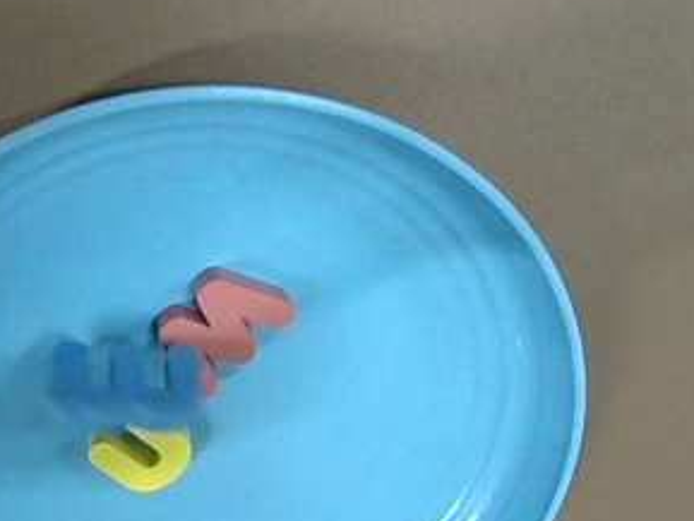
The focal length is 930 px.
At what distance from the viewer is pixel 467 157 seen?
0.24 meters

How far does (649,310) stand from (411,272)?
74 mm

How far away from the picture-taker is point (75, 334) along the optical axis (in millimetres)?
232

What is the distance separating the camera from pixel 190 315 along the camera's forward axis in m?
0.23

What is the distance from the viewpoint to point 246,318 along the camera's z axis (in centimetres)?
23.6

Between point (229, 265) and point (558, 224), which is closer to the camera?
point (229, 265)

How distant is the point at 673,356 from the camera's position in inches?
11.14

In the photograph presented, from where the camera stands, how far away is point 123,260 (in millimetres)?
226

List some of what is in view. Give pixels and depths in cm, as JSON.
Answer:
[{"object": "blue plate", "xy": [447, 510], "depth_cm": 27.7}]

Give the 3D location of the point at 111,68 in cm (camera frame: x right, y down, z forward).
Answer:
(-5.4, -4.4, 21.0)

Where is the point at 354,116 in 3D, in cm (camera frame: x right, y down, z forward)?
(0.1, -3.1, 20.6)

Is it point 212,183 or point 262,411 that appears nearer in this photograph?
point 212,183

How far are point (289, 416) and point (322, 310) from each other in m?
0.03

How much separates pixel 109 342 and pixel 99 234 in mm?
31

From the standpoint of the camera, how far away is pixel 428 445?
0.882 feet

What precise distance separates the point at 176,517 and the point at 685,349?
0.15 metres

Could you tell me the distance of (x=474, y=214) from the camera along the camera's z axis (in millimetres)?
232

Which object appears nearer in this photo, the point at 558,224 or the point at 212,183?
the point at 212,183
